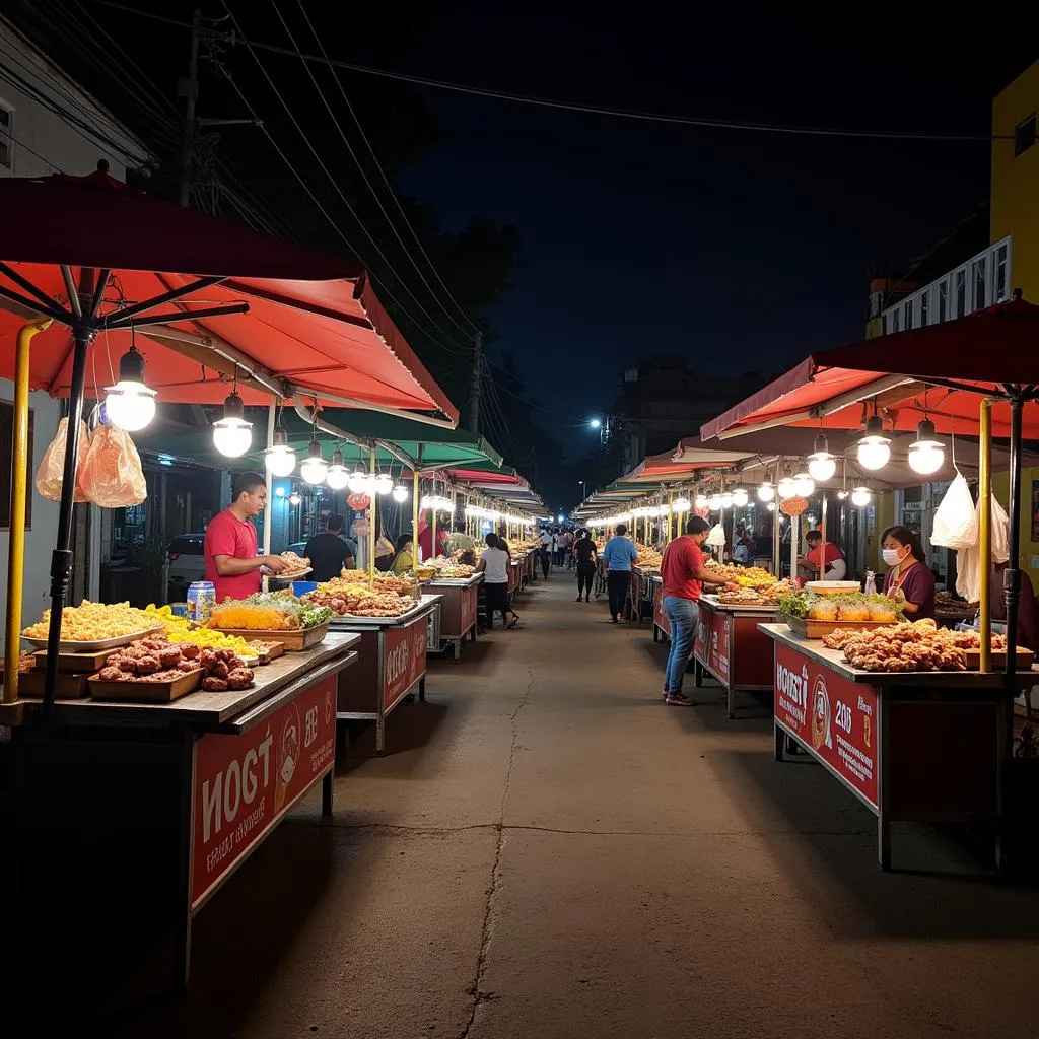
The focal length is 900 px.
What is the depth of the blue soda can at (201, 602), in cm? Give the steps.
Endpoints: (200, 581), (200, 623)
True size ≈ 29.4 cm
Size in pixels = 623 - 581 = 42 px
Depth = focal length * true size / size in pixels = 900 * 29.4 / 42 = 630.0 cm
